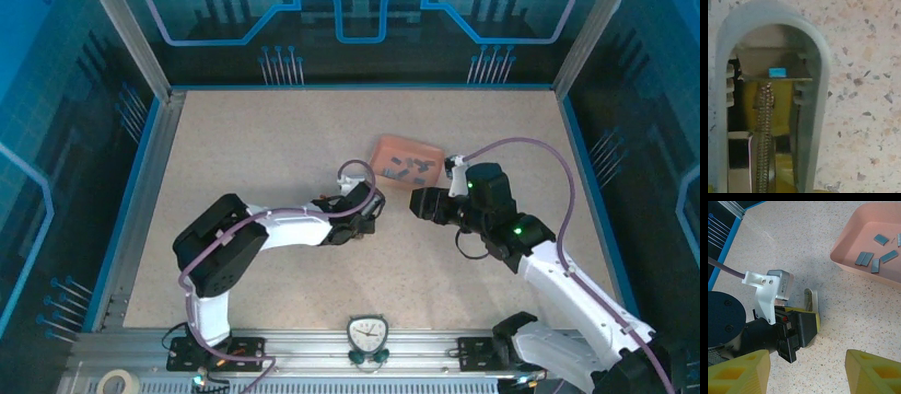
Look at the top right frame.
- Range to the surface at x=725, y=110? Reply in plain English.
- That's 6.3 centimetres.
- Compare the depth of the surface at x=881, y=147 and the stapler @ x=771, y=129; which is closer to the camera? Reply in plain English.
- It looks like the stapler @ x=771, y=129 is nearer.
- distance from camera to the surface at x=808, y=149? Reply in plain English.
- 7.3 centimetres.
- Give the 3D distance separating the stapler @ x=771, y=129 and the surface at x=808, y=149. Reply in plain English.
- The distance is about 1.0 centimetres.
